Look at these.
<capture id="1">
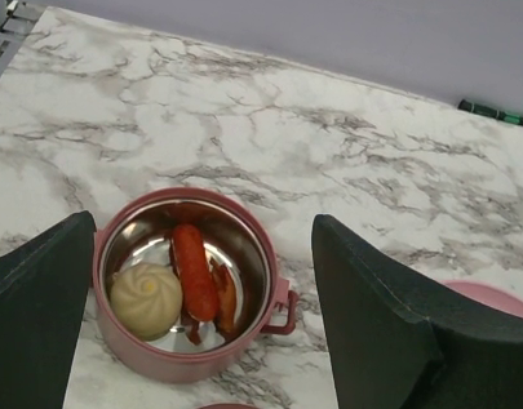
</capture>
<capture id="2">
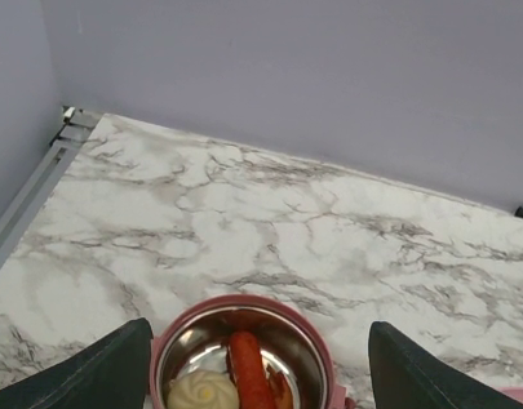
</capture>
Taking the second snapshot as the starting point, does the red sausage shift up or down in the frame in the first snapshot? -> Up
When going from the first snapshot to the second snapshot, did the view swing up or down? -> Up
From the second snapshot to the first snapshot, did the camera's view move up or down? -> Down
